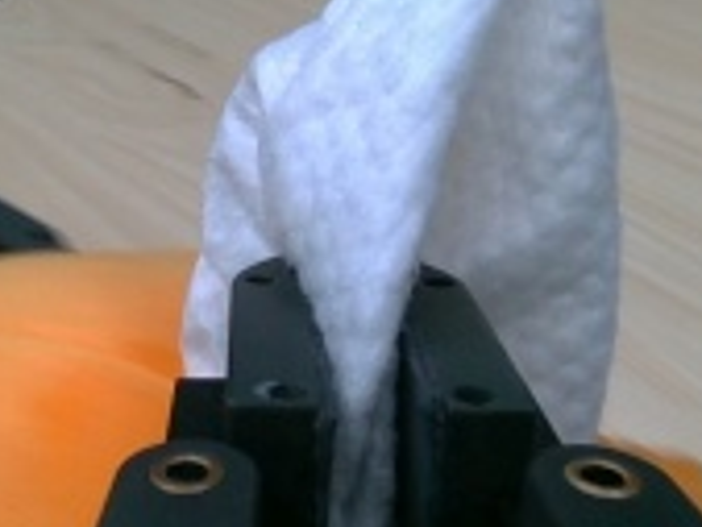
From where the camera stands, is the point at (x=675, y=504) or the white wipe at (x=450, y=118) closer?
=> the point at (x=675, y=504)
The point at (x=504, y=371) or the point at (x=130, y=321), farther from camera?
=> the point at (x=130, y=321)
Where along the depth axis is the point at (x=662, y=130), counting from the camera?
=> about 0.34 m
